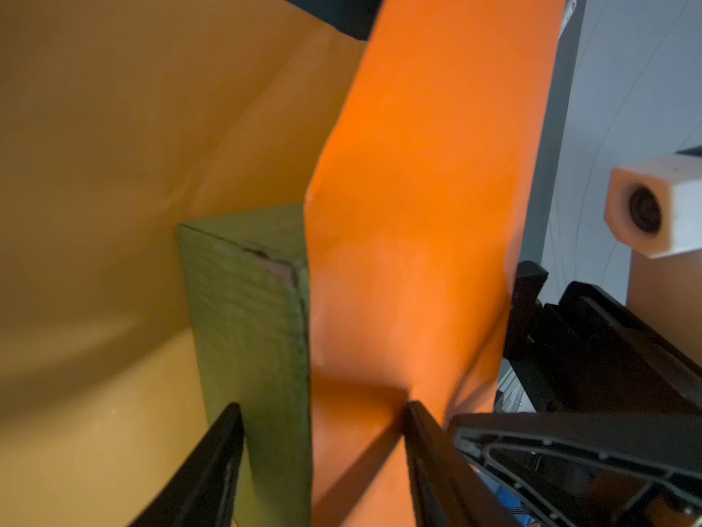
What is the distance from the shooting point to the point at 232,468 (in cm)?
8.3

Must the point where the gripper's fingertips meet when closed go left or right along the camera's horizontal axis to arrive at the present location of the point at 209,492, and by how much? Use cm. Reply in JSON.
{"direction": "left", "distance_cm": 2.3}

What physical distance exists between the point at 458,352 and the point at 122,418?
0.125 m

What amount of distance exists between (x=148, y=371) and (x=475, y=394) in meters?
0.138

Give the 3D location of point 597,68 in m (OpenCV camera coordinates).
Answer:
(0.421, -0.315, 0.541)

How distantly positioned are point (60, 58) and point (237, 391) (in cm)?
10.2

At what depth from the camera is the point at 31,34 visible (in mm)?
68

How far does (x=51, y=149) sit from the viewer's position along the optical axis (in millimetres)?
75

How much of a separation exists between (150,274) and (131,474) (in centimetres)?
7.3

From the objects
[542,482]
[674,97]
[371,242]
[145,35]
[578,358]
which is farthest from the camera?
[674,97]

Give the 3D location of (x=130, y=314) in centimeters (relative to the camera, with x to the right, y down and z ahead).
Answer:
(-7.8, 1.7, 9.8)

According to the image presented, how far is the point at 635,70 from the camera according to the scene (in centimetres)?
51.8

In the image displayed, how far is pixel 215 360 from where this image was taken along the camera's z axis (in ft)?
0.327

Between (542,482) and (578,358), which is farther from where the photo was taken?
(578,358)

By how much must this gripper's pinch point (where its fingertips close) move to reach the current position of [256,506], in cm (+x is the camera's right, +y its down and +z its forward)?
(-2.0, 2.4, -0.2)

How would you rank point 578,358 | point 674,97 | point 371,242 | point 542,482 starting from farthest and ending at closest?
point 674,97 → point 578,358 → point 542,482 → point 371,242

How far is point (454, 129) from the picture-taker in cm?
7.4

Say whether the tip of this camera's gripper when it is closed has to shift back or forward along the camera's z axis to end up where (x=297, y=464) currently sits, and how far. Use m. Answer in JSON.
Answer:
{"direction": "back", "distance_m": 0.023}

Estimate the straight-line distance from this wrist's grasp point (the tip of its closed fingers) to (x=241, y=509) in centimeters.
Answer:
4.4

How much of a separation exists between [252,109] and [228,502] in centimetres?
12.6

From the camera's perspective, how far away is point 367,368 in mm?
75

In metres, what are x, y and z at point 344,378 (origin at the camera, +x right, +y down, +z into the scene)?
(-0.002, 0.025, 0.070)

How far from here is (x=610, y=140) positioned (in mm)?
553

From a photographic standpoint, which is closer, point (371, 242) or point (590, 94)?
point (371, 242)

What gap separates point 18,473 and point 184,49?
0.137 m

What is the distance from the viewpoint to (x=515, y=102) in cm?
9.4

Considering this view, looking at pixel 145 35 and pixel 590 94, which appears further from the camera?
pixel 590 94
